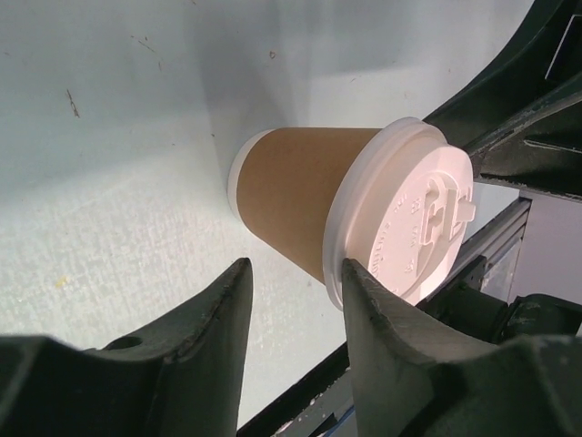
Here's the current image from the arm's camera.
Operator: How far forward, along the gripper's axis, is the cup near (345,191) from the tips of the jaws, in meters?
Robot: 0.018 m
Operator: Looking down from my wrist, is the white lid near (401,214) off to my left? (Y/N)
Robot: N
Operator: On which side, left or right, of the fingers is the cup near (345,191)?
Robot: right
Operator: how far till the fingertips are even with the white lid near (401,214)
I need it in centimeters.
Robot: 1.5 cm
